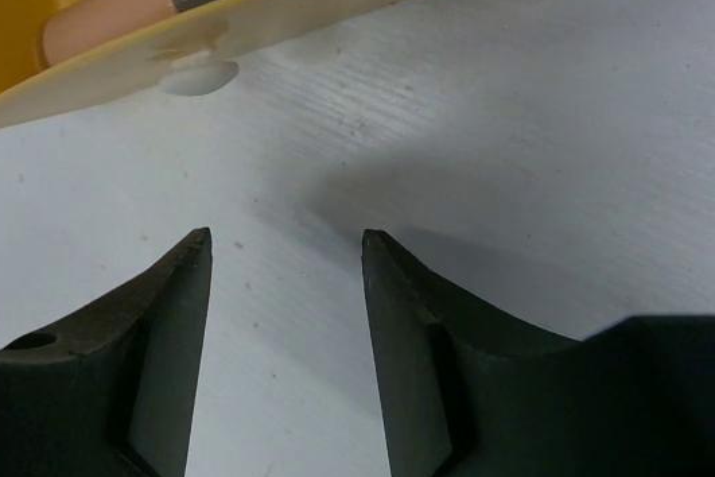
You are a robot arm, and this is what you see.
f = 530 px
**Question:** Are you pointing at the pale knob @ (197, 78) closely enough that the miss is under 2 cm?
**Answer:** No.

**Question:** The pale knob @ (197, 78): how far in front of the fingers, along the direction the hand points in centimeters? Number only.
**Answer:** 2.9

